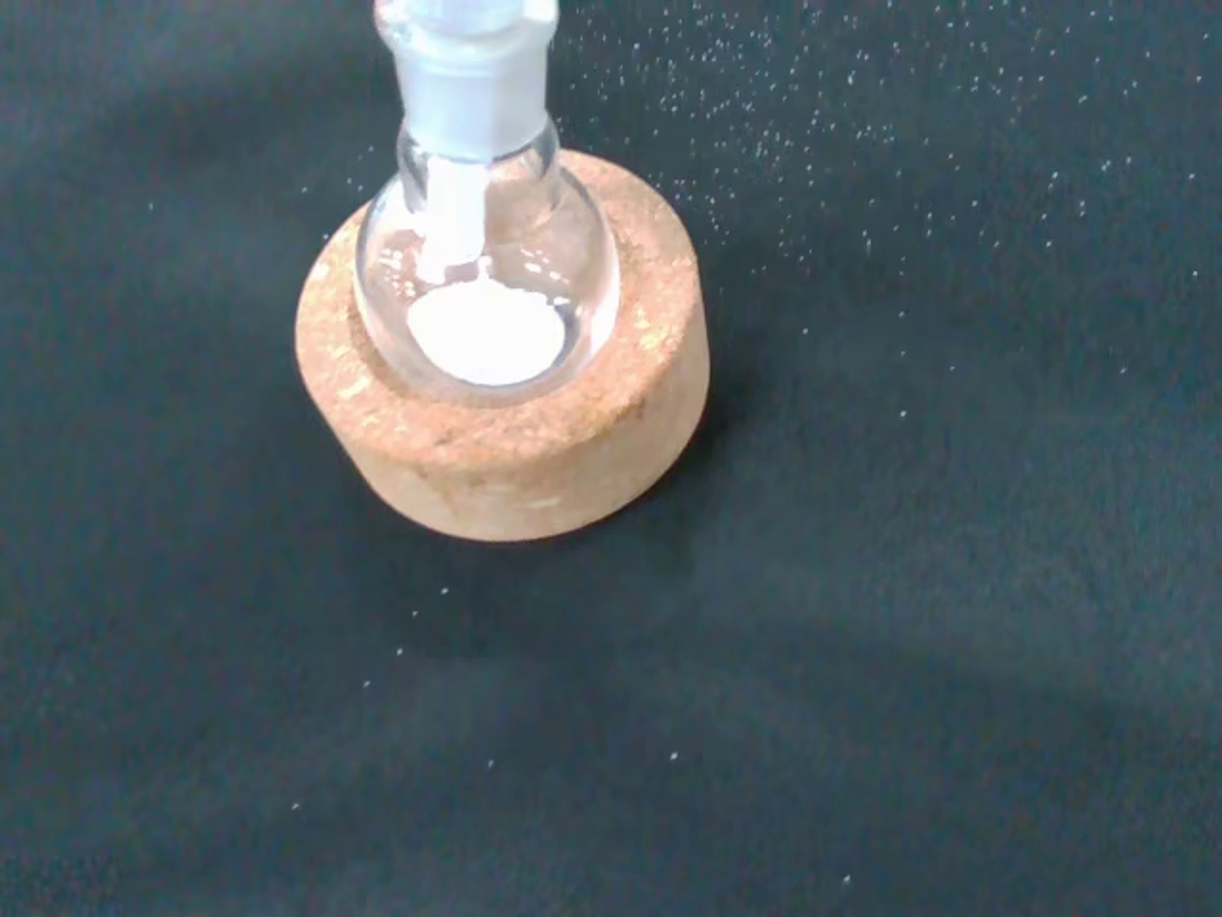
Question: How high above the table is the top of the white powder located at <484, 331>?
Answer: 43 millimeters

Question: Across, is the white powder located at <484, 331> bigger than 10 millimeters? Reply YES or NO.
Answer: YES

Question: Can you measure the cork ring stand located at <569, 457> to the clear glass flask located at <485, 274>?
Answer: 35 millimeters

